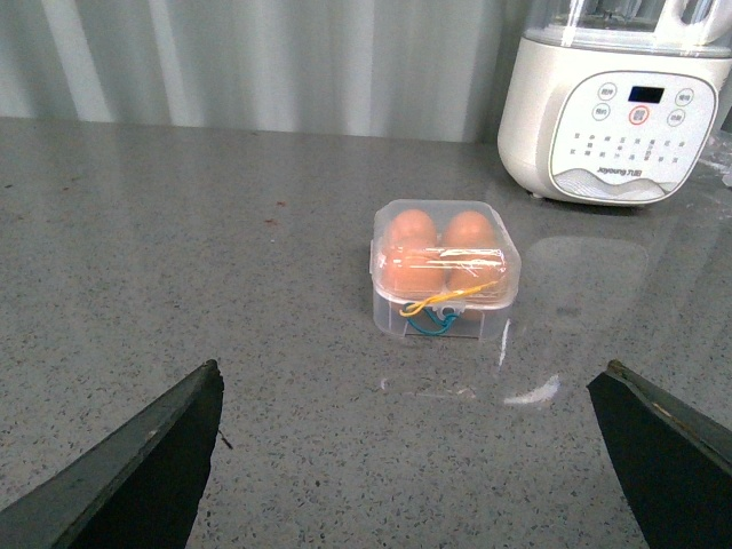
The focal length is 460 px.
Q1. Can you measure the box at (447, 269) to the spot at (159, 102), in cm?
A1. About 64.9 centimetres apart.

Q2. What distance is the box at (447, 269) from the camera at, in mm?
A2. Approximately 302 millimetres.

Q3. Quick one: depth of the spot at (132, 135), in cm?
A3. Maybe 70.2 centimetres.

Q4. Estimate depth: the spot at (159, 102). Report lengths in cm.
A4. I'd estimate 73.7 centimetres.

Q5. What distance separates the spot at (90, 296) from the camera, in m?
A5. Depth: 0.344 metres.

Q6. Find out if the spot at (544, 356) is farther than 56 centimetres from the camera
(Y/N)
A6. N.

